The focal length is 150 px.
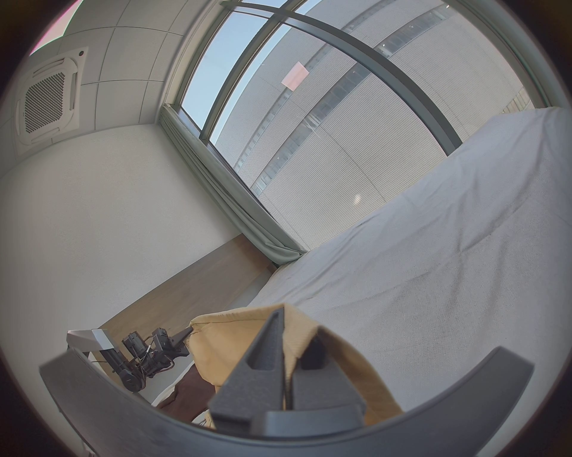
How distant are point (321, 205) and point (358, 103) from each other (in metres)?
0.745

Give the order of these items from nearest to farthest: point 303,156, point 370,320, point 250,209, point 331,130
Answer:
point 370,320
point 331,130
point 303,156
point 250,209

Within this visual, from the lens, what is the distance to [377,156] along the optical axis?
821 mm

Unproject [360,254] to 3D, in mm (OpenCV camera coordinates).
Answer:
(287, 96, 550)

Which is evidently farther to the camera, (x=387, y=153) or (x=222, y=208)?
(x=222, y=208)

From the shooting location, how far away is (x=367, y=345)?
21.2 centimetres

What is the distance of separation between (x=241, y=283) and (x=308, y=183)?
914 millimetres

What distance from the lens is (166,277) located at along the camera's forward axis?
34.06 inches

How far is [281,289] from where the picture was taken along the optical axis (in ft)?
2.717

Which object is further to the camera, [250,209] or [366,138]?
[250,209]

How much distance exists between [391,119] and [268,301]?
4.197ft

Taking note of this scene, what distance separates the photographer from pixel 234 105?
1.156m

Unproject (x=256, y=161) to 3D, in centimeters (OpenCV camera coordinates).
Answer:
(-23.7, -58.2, 125.4)

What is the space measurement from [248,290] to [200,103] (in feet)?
6.723

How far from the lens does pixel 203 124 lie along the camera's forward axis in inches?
55.83

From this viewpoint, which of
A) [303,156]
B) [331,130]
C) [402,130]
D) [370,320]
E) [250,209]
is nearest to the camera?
[370,320]

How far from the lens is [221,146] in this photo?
1387 millimetres

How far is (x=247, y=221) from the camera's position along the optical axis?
4.130ft

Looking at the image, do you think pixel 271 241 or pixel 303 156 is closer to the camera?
pixel 303 156

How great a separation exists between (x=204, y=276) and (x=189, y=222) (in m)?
0.486

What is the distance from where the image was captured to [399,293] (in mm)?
260

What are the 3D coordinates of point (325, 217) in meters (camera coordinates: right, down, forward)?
(0.311, -0.087, 1.144)

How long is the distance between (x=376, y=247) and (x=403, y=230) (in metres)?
0.111
